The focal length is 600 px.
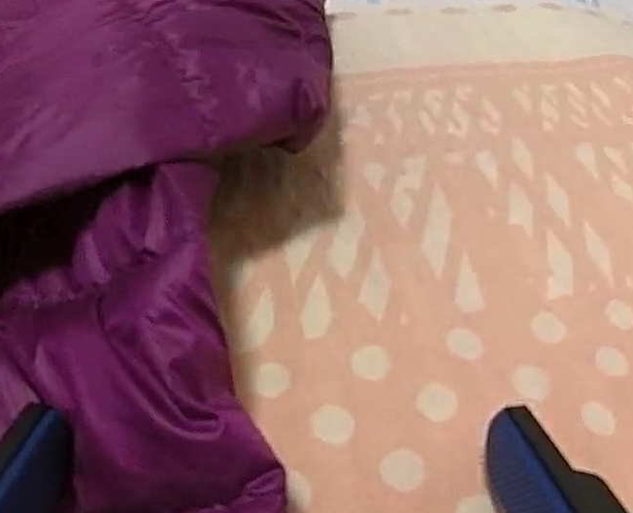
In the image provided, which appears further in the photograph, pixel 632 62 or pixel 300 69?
pixel 632 62

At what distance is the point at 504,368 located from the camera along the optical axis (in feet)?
0.459

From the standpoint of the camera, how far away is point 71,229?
14.0 cm

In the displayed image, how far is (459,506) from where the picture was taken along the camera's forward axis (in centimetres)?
11.3

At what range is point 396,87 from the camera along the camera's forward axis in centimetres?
24.8

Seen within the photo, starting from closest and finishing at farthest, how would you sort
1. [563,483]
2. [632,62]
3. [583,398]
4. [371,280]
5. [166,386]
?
[563,483] < [166,386] < [583,398] < [371,280] < [632,62]

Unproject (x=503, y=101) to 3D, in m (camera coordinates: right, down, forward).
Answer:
(0.081, -0.066, 0.240)

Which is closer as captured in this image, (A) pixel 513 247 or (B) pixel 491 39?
(A) pixel 513 247

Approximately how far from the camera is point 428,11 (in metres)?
0.312

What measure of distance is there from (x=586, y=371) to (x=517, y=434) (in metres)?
0.046

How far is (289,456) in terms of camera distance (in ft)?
0.404

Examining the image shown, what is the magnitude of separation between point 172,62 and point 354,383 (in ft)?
0.365

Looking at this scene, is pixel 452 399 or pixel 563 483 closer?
pixel 563 483

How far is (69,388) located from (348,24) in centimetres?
24.8

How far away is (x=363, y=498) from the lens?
11.5 cm

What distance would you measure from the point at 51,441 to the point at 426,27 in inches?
10.74

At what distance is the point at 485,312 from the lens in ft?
0.503

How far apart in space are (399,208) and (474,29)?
0.162 metres

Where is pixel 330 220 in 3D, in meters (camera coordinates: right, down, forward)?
(0.004, -0.011, 0.183)

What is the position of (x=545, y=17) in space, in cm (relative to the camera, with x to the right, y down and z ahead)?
(13.8, -14.0, 31.4)

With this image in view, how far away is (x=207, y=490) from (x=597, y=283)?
12.3 centimetres

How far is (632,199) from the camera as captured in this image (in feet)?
0.627

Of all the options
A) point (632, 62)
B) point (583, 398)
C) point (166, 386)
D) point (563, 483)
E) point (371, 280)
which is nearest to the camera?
point (563, 483)
